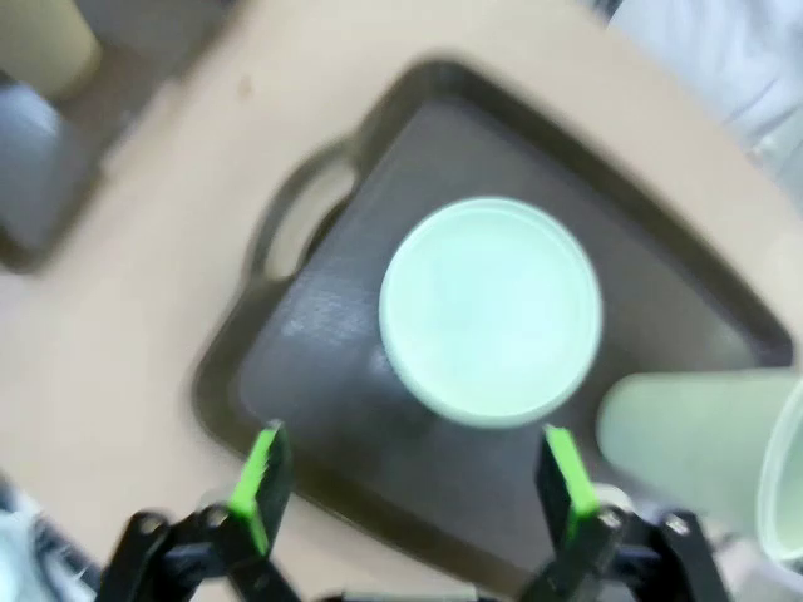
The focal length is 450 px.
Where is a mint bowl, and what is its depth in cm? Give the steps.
Pixel: (489, 310)
Endpoints: (491, 196), (491, 428)
Apparent size = 428 − 196 = 232 px
Physical size ≈ 11.8 cm
Depth = focal length × physical size ÷ apparent size = 450 × 11.8 ÷ 232 = 22.9 cm
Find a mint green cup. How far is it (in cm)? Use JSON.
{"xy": [703, 439], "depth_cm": 17.1}
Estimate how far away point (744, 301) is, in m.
0.285
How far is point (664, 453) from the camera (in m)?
0.201
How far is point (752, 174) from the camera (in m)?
0.312
